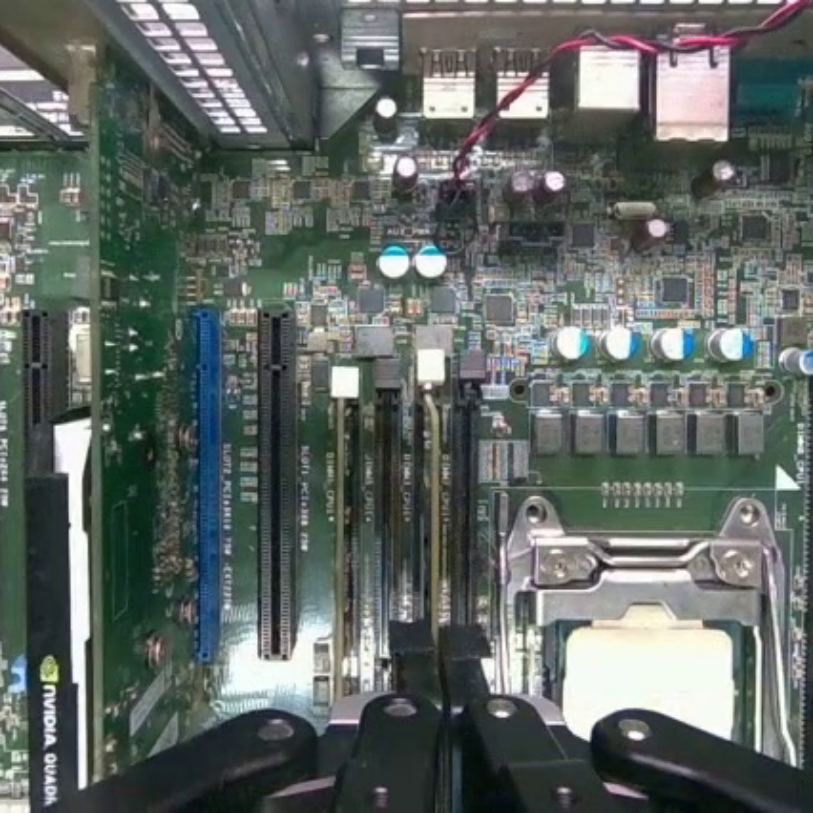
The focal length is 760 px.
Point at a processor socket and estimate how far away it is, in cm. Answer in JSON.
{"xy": [649, 661], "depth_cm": 19.3}
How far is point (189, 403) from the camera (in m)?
0.183
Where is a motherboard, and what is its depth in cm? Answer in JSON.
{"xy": [161, 186], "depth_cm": 15.7}
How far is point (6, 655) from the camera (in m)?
0.203
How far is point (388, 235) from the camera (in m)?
0.199
